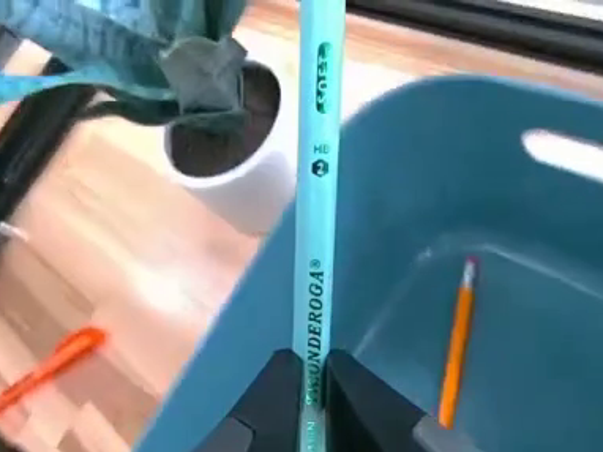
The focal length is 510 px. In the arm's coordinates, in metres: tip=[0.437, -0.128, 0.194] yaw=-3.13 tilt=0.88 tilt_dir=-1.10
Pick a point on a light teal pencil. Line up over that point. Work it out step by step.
Light teal pencil: at (316, 188)
Where the gripper would land: (464, 450)
Offset right in the image ≈ 0.011 m (measured parallel to the ground, though from here the point appears left of the landing spot)
Offset up in the image ≈ 0.027 m
Image right, in the arm's axes = (cos(yaw), sin(yaw)) = (cos(-3.13), sin(-3.13)) = (-1.000, -0.012)
Image up, in the arm's axes = (-sin(yaw), cos(yaw)) = (0.012, -1.000)
Move = offset right · image right + offset up · image up = 0.011 · (-1.000, -0.012) + 0.027 · (0.012, -1.000) = (-0.011, -0.027) m
Target = tip + move = (0.437, -0.128) + (-0.011, -0.027) = (0.426, -0.155) m
Distance to move = √((-0.011)² + (-0.027)²) = 0.029 m
Already lined up (within 0.02 m)? 0.029 ≥ 0.02, so no
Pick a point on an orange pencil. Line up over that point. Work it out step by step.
Orange pencil: at (456, 342)
Where the gripper would land: (464, 450)
Offset right in the image ≈ 0.005 m
Offset up in the image ≈ 0.057 m
Image right, in the arm's axes = (cos(yaw), sin(yaw)) = (cos(-3.13), sin(-3.13)) = (-1.000, -0.012)
Image up, in the arm's axes = (-sin(yaw), cos(yaw)) = (0.012, -1.000)
Move = offset right · image right + offset up · image up = 0.005 · (-1.000, -0.012) + 0.057 · (0.012, -1.000) = (-0.004, -0.057) m
Target = tip + move = (0.437, -0.128) + (-0.004, -0.057) = (0.433, -0.185) m
Distance to move = √((-0.004)² + (-0.057)²) = 0.057 m
Already lined up (within 0.02 m)? 0.057 ≥ 0.02, so no
